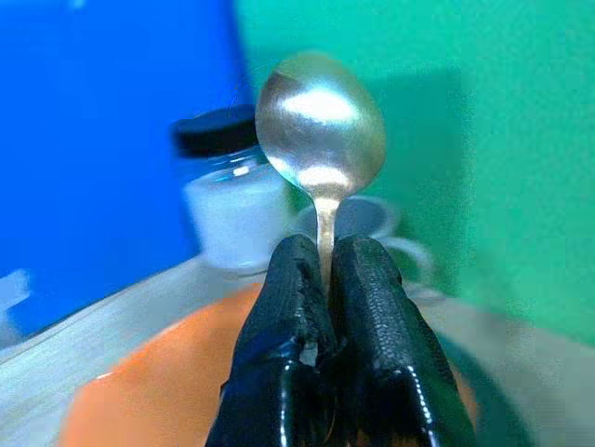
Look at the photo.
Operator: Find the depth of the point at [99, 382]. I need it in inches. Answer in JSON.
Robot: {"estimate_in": 8.9}
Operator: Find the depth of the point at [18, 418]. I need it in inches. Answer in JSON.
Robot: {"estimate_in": 11.1}
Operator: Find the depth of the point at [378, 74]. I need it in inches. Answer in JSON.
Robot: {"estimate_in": 10.9}
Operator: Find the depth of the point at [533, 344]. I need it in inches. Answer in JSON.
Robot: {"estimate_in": 10.4}
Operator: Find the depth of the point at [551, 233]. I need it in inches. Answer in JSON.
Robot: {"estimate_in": 9.1}
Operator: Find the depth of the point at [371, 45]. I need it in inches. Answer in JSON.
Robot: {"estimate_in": 10.7}
